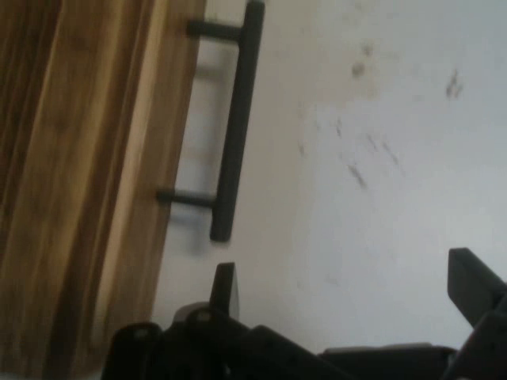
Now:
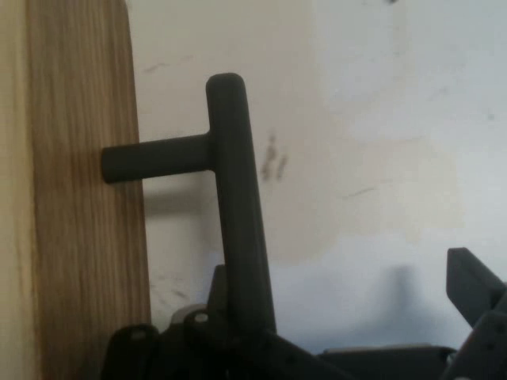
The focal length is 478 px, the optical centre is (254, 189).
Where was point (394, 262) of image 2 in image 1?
out of view
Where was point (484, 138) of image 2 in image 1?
out of view
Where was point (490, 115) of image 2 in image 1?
out of view
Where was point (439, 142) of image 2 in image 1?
out of view
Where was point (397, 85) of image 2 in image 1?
out of view
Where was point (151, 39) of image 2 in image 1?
out of view
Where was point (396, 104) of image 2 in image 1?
out of view
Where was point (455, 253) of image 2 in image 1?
on the gripper
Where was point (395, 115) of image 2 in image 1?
out of view
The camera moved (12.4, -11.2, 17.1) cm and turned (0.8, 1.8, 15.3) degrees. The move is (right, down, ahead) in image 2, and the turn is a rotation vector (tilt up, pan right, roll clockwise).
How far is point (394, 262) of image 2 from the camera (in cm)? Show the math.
Match in image 1: out of view, so can't triangulate
Depth by eye: about 23.2 cm
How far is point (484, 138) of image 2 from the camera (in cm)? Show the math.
Match in image 1: out of view, so can't triangulate
Depth by eye: about 24.0 cm
